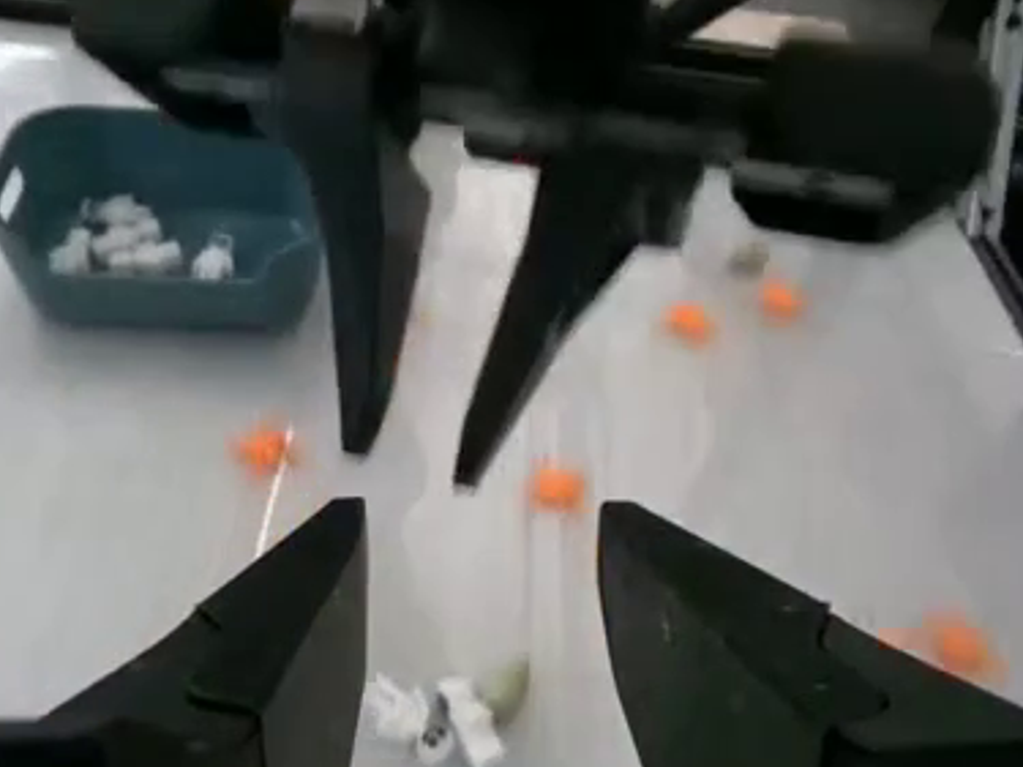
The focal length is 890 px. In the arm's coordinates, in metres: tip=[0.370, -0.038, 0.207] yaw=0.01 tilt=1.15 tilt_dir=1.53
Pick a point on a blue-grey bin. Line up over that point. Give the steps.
Blue-grey bin: at (159, 222)
Where the gripper would land: below the image
Error right in the image ≈ -0.120 m
Error up in the image ≈ 0.326 m
Image right, in the arm's axes = (cos(yaw), sin(yaw)) = (cos(0.01), sin(0.01)) = (1.000, 0.010)
Image up, in the arm's axes = (-sin(yaw), cos(yaw)) = (-0.010, 1.000)
Move = error right × image right + error up × image up = -0.120 × (1.000, 0.010) + 0.326 × (-0.010, 1.000) = (-0.123, 0.325) m
New position = tip + move = (0.370, -0.038) + (-0.123, 0.325) = (0.247, 0.287) m
Distance to move = √((-0.123)² + 0.325²) = 0.347 m
Lined up before moving (within 0.02 m)? 0.347 ≥ 0.02, so no
